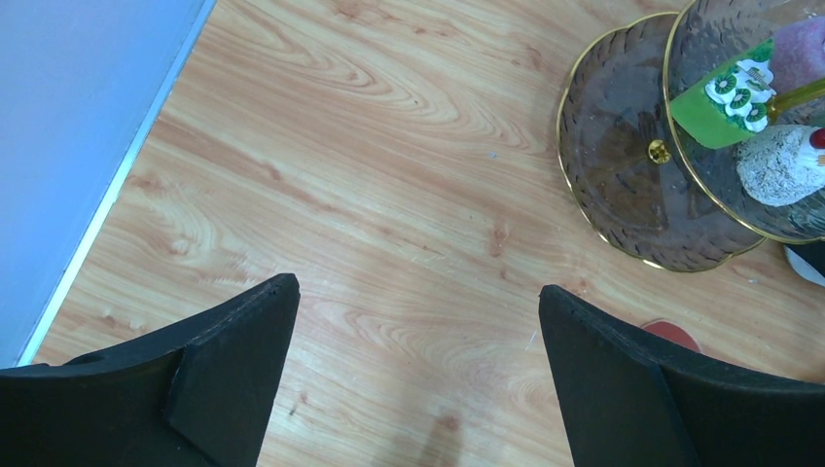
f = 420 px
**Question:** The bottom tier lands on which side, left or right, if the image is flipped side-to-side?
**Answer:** Left

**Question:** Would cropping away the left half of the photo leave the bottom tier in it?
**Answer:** Yes

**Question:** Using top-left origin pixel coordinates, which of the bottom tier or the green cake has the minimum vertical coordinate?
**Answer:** The green cake

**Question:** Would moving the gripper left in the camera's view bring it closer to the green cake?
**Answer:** No

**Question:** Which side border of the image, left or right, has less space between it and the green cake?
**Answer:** Right

